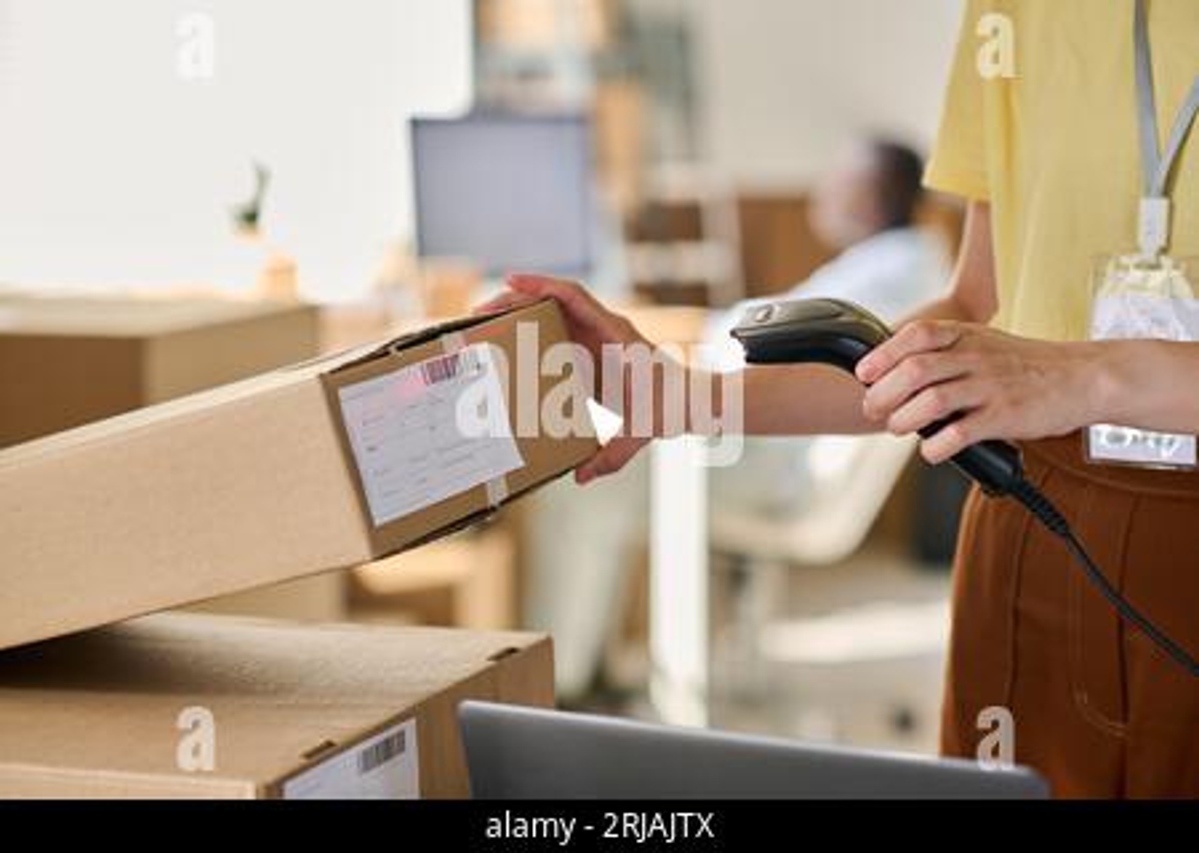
Query: Camera-to-black handheld scanner at column 845, row 353 range? In m, please.
Result: Roughly 1.83 meters.
Query: From where this photo was taken, how far away is the laptop? In m, please.
Result: Depth: 1.57 meters.
Query: What is the distance between the camera and the point at column 848, row 326? In m, please.
Result: About 1.83 meters.
Query: Give me the depth of the point at column 353, row 473. In m, please.
Result: The depth is 1.75 meters.
Query: What's the distance to the point at column 281, row 729 from the camera position? In m, please.
Result: I'd say 1.77 meters.
Query: Can you tell how far the point at column 94, row 449 is from the camera? In m, please.
Result: Its depth is about 1.83 meters.
Query: distance from the laptop at column 699, row 766 to the point at column 94, row 449? In m, please.
Result: Just about 0.46 meters.
